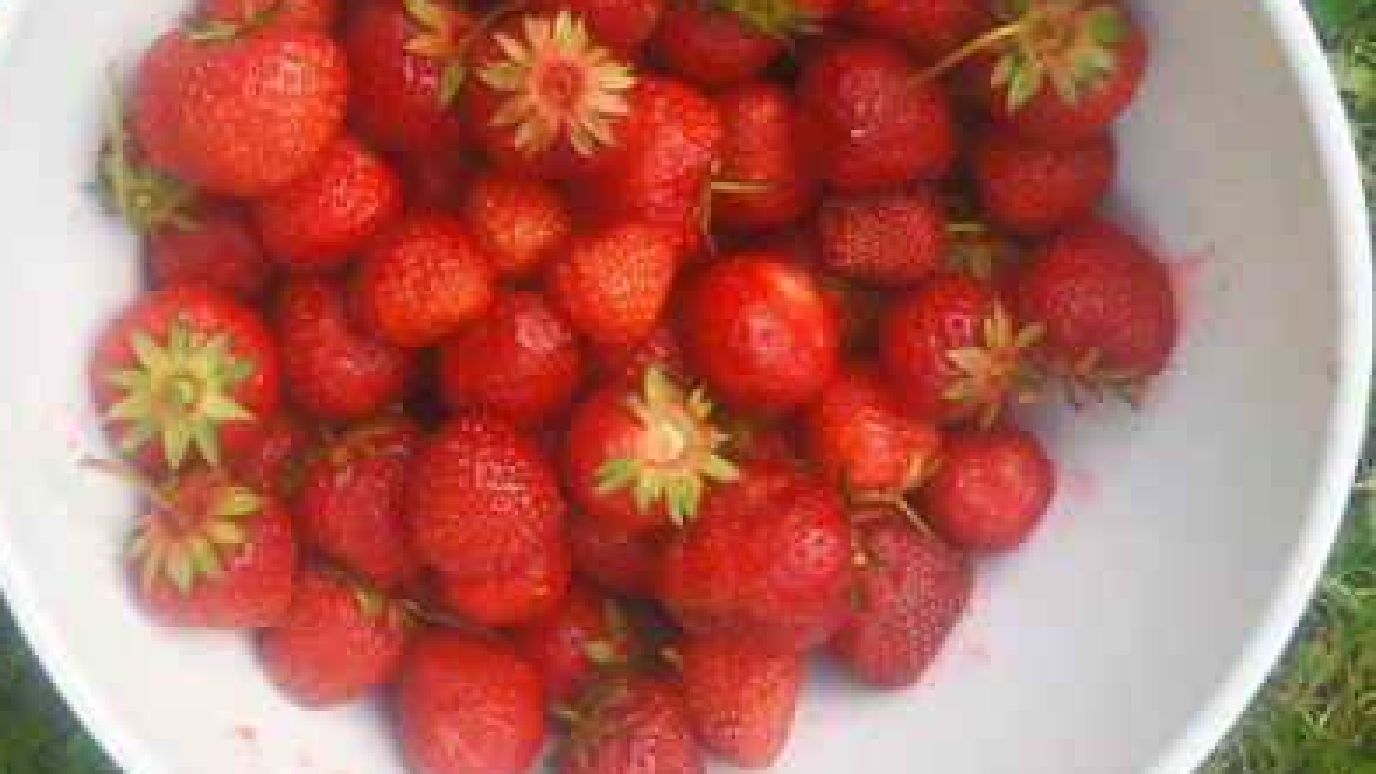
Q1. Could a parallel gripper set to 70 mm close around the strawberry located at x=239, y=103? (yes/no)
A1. yes

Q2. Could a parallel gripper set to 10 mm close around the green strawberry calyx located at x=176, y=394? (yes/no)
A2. no

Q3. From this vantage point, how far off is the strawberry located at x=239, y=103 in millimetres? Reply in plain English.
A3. Its depth is about 543 mm.

